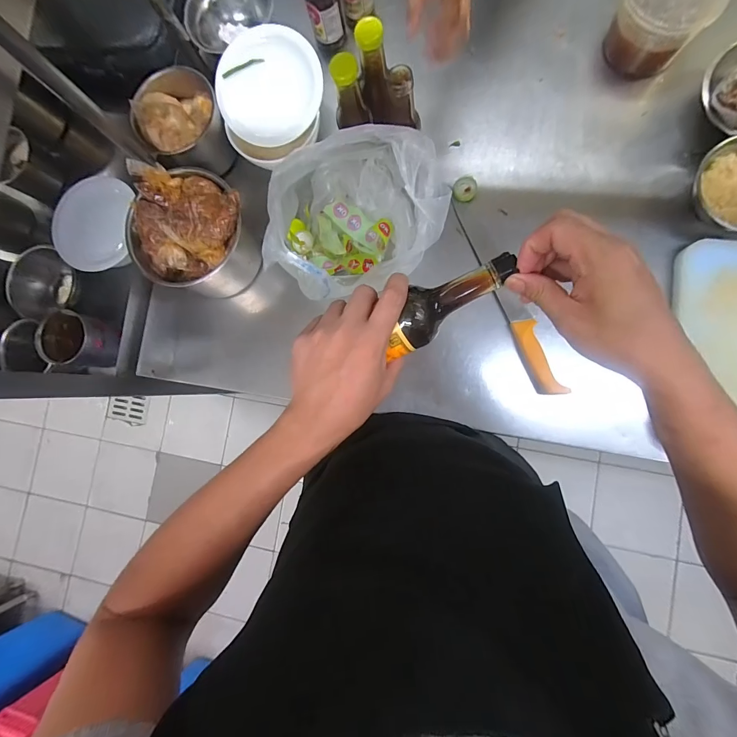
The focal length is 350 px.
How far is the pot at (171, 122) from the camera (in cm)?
63.6
